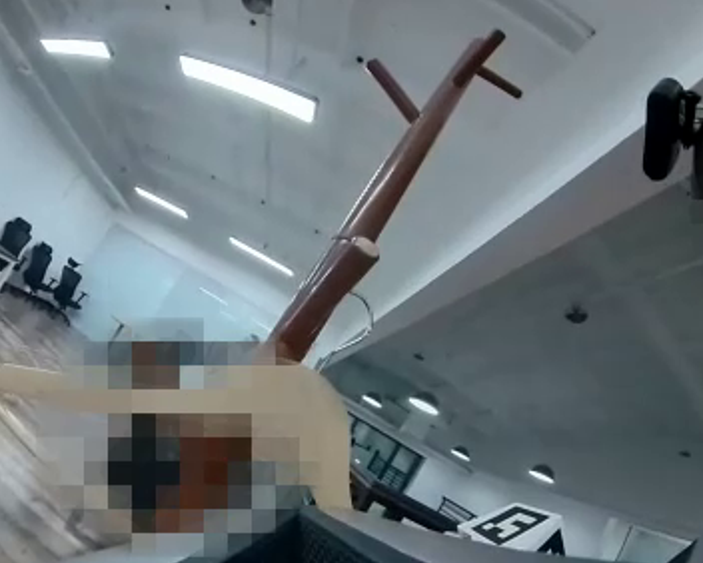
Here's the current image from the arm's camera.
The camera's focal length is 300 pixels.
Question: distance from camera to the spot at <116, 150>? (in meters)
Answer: 4.437 m

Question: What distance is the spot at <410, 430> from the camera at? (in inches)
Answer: 220.0 in

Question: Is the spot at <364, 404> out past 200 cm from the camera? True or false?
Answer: true

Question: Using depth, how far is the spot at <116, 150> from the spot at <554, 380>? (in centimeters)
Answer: 788.1 cm

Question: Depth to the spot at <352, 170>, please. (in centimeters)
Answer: 349.3 cm

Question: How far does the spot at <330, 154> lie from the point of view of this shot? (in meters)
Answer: 3.425 m

